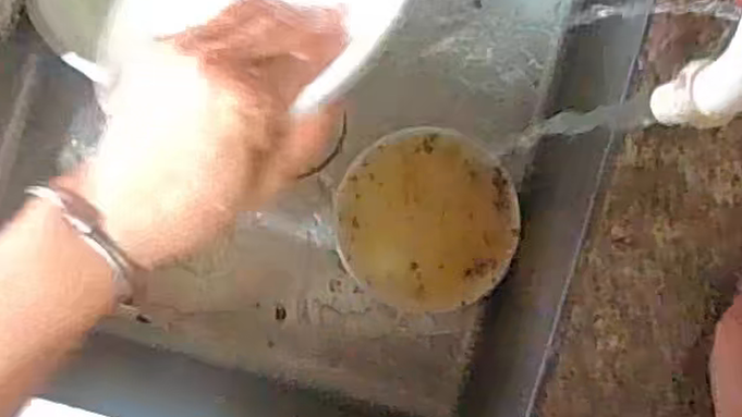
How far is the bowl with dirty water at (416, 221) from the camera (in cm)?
70.6
